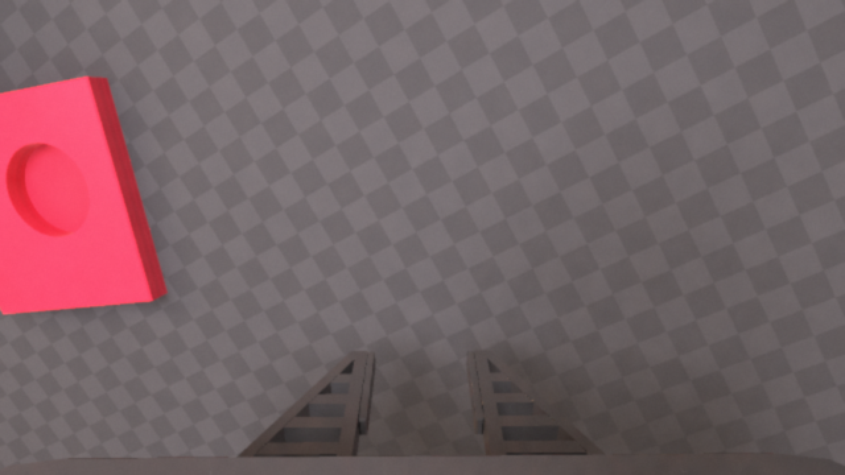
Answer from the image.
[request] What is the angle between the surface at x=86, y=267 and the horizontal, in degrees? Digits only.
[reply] 0
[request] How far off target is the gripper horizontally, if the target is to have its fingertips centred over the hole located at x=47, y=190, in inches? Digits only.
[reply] 5
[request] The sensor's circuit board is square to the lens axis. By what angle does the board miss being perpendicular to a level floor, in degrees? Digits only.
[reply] 72
